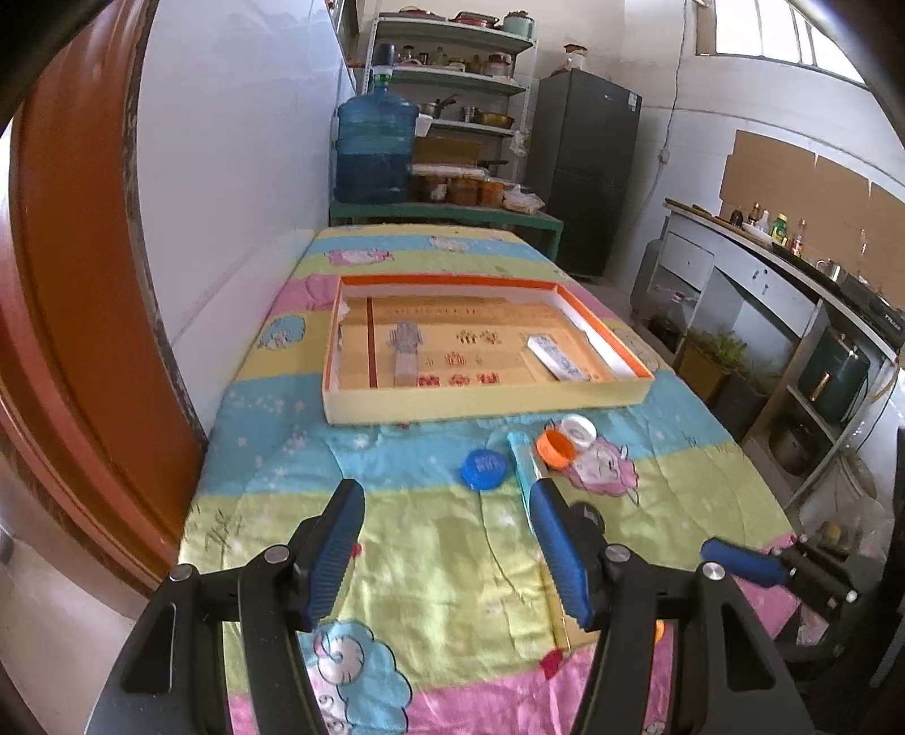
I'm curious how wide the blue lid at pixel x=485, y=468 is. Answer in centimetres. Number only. 2.8
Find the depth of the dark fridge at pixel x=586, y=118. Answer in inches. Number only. 57.9
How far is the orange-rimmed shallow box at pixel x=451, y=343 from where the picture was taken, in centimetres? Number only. 34.5
